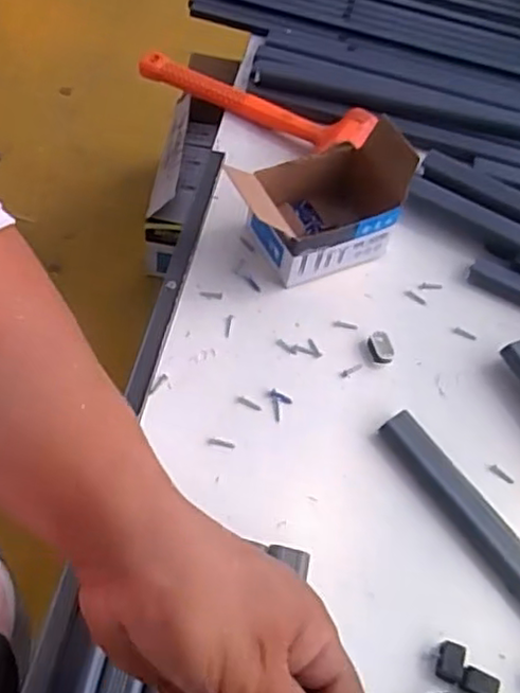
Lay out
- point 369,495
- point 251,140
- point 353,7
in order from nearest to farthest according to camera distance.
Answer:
point 369,495 → point 251,140 → point 353,7

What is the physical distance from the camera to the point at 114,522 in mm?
276

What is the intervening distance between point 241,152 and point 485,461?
374mm

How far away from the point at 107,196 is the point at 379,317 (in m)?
1.420

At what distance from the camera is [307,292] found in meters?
0.616

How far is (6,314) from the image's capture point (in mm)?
308

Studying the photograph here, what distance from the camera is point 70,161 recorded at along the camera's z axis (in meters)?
1.951

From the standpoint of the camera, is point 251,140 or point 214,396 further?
point 251,140

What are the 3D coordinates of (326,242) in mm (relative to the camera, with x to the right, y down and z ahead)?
(55, -89, 581)

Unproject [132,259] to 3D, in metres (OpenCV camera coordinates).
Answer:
(-0.322, -0.224, 1.725)

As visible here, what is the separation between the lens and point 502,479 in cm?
54.8

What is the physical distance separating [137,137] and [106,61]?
0.985 feet

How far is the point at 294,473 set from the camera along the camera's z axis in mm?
527

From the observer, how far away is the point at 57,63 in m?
2.054

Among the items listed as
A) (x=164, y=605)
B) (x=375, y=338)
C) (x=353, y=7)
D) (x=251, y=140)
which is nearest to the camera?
(x=164, y=605)

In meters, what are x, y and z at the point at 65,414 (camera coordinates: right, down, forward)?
(-0.082, 0.028, 0.291)

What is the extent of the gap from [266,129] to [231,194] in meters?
0.099

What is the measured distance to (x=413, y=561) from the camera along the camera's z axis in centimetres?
50.2

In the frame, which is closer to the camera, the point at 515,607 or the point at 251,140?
the point at 515,607

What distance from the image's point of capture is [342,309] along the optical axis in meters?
0.609

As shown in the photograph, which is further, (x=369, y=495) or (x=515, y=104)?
(x=515, y=104)

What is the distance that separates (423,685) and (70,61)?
2.048 meters

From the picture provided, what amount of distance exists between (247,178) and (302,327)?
133mm
